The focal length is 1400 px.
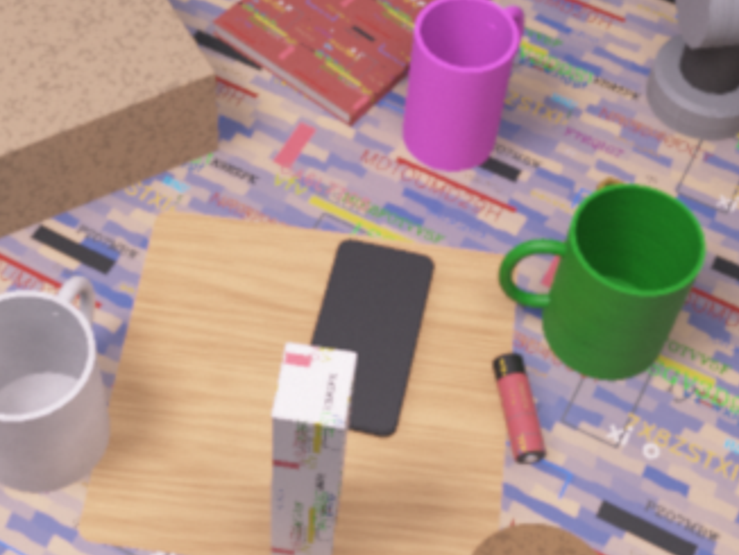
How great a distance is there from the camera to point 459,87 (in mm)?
930

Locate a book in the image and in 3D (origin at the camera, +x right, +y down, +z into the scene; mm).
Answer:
(357,3), at (-10, -211, 1074)

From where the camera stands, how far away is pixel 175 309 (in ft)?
3.055

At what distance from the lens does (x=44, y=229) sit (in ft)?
3.148

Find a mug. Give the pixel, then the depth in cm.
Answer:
(452,96), 93.9 cm

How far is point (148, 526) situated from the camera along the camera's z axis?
84.7cm

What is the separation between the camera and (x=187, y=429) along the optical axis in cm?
88.4

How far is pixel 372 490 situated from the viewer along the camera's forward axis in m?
0.870

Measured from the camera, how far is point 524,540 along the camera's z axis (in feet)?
2.802

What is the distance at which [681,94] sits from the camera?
1015 millimetres
